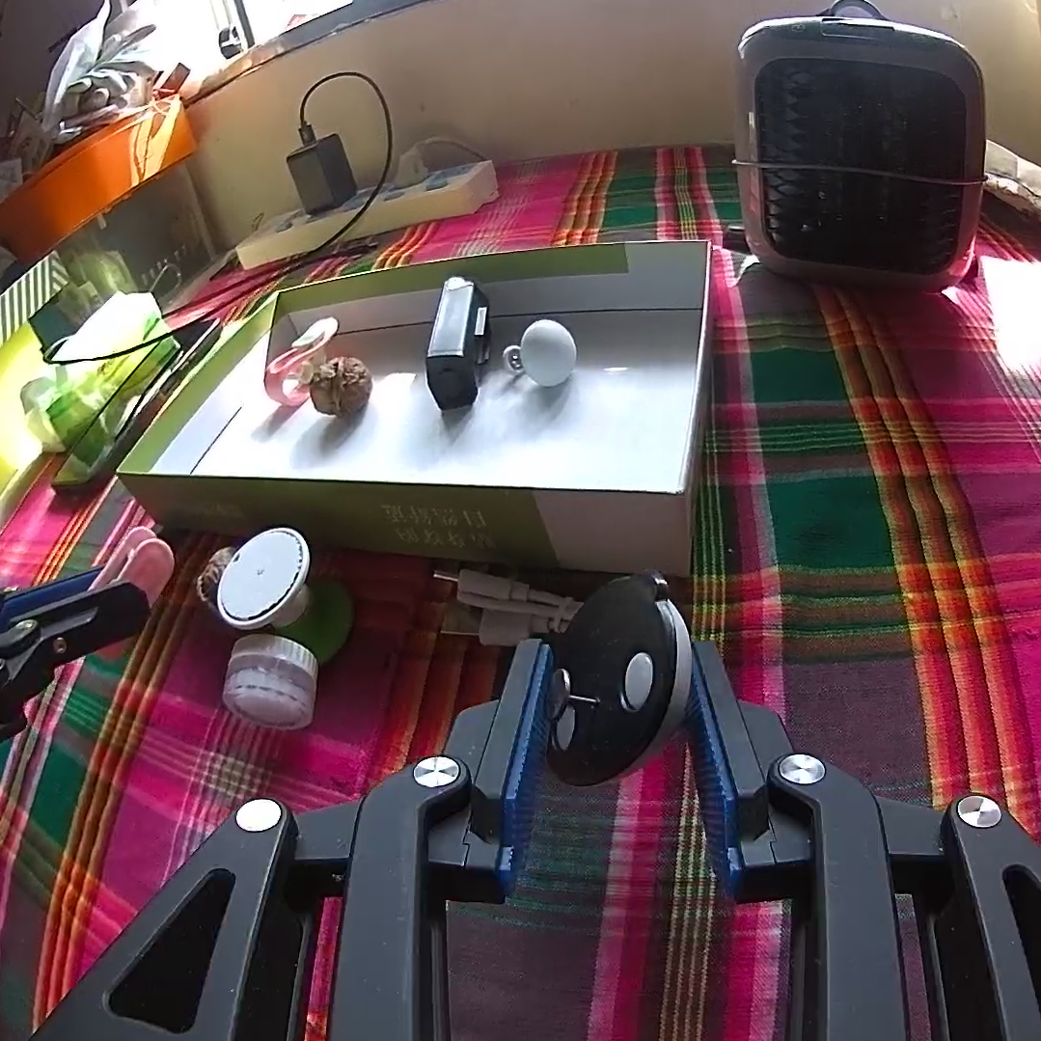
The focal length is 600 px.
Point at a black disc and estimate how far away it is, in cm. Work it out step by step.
Position in the image: (616, 651)
Endpoints: (612, 778), (628, 577)
Apparent size = √((628 − 612)² + (778 − 577)²) = 202 px
Physical size ≈ 3.8 cm
Distance from the camera = focal length × physical size / apparent size = 600 × 3.8 / 202 = 11.3 cm
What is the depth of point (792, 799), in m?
0.074
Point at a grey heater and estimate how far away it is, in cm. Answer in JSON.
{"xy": [858, 116], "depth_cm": 19.4}
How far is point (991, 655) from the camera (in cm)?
13.4
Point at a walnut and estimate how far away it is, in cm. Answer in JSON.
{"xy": [338, 385], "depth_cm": 22.7}
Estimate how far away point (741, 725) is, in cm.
8.9
